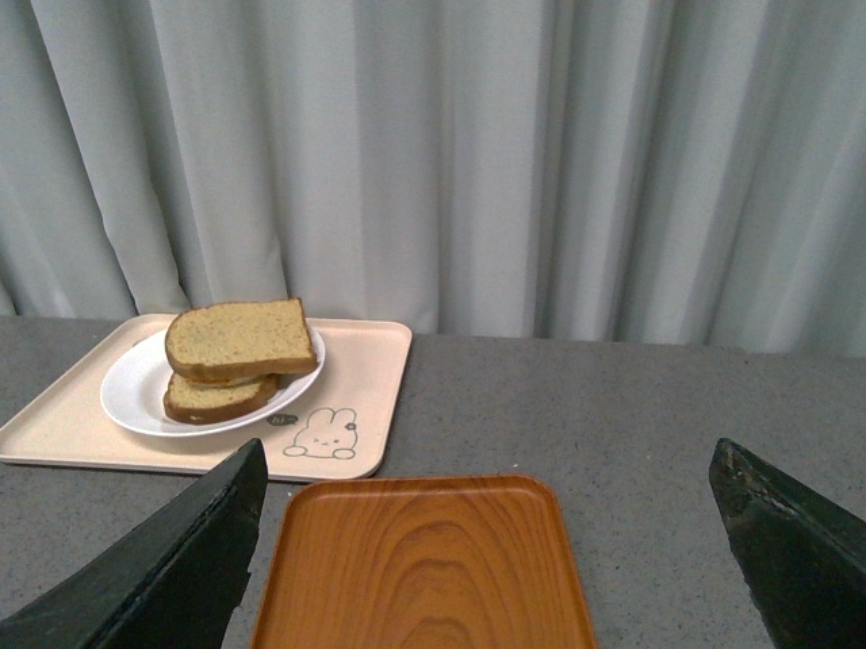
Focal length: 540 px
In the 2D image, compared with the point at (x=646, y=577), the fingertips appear higher.
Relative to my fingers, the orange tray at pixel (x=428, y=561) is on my left.
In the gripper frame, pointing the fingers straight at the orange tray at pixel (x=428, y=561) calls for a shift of 1.3cm left and 28.1cm down.
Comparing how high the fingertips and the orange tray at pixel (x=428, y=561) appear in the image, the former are higher.
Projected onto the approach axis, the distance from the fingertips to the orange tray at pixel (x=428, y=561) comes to 18.5cm.
